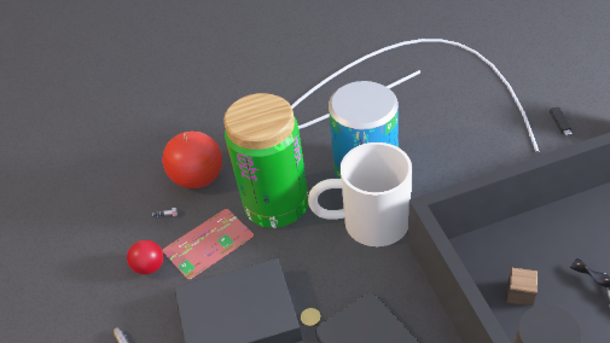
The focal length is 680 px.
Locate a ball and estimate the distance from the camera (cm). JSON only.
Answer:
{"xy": [145, 257], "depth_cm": 71.2}

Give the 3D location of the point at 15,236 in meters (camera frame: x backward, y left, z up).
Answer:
(-0.791, 0.319, -0.073)

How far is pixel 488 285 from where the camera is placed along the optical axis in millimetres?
679

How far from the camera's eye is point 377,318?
2.170 feet

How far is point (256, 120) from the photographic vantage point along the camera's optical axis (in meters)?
0.678

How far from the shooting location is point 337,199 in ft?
2.561

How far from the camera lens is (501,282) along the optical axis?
2.232 feet

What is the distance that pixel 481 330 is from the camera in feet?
1.899

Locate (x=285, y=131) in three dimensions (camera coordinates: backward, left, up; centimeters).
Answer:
(-67.0, 1.8, 3.9)

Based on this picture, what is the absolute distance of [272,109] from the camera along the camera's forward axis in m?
0.687

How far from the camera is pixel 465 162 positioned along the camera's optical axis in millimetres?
801
